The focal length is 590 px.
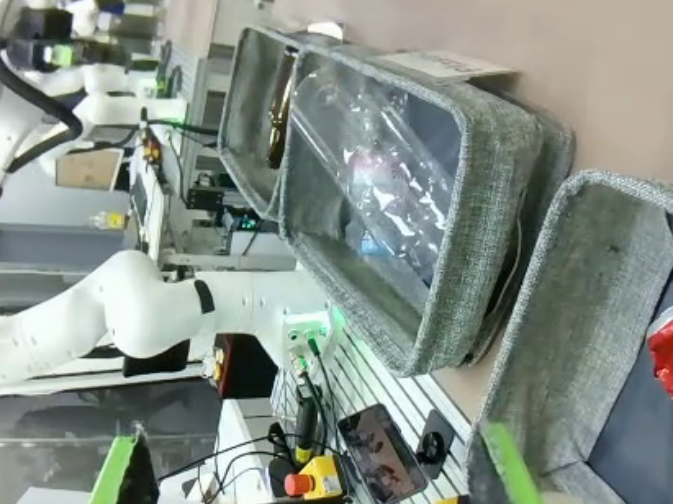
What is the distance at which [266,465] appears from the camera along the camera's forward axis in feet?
3.546

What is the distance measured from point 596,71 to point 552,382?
21.9 cm

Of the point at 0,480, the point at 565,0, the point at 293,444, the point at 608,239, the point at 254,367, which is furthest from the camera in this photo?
the point at 0,480

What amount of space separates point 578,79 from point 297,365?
2.585 ft

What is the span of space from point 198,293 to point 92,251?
16.201 ft

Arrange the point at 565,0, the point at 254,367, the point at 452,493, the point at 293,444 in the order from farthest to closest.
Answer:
1. the point at 254,367
2. the point at 293,444
3. the point at 452,493
4. the point at 565,0

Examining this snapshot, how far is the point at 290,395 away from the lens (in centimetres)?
115.0

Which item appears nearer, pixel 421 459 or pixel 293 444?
pixel 421 459

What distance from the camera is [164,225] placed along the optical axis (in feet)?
7.438

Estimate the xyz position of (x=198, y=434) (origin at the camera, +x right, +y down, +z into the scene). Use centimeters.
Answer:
(-88.9, 118.6, 365.8)

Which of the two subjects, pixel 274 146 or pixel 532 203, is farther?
pixel 274 146

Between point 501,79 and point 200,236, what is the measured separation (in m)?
2.197

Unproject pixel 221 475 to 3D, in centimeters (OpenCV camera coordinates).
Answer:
(-24.8, 49.0, 122.0)

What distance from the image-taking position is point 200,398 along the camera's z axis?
3.917 m

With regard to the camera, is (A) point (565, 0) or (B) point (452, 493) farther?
(B) point (452, 493)

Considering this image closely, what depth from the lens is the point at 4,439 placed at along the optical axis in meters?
3.137

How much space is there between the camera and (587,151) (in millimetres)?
393

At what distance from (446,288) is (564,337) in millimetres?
92

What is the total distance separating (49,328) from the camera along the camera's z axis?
0.867 m

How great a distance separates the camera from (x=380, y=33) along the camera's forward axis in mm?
661

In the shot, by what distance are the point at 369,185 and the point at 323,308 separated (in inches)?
20.44

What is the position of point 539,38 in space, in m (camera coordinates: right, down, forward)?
(0.163, -0.171, 0.434)

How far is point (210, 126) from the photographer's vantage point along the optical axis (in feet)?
7.982
